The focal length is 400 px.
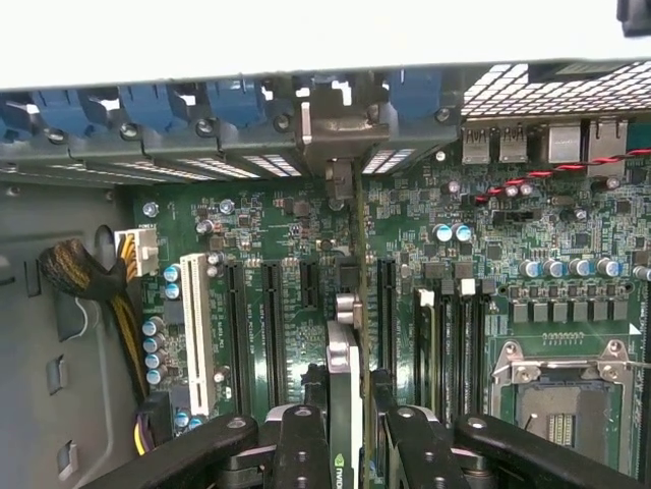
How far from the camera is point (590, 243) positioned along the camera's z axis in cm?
21.1

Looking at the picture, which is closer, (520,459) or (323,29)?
(323,29)

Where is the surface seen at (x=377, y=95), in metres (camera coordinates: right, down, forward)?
(0.013, -0.038, 0.098)

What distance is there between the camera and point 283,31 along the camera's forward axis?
0.061m

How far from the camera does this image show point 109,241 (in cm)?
20.7

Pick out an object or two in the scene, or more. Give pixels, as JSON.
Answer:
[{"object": "gpu", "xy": [344, 351]}]

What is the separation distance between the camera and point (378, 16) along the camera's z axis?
2.39 inches

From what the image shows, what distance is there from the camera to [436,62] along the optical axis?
62 millimetres

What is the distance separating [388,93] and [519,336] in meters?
0.174

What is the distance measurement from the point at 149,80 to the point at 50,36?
1.7cm

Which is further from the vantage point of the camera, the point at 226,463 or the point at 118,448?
the point at 118,448

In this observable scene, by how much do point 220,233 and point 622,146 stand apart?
199 mm

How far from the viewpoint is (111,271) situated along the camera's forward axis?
17.5 cm

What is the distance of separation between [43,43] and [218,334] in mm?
180

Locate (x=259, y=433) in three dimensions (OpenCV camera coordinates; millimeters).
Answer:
(-17, 47, 103)

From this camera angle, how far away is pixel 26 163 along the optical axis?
0.374ft

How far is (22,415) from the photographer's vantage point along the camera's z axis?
150 millimetres

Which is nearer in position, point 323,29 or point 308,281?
point 323,29
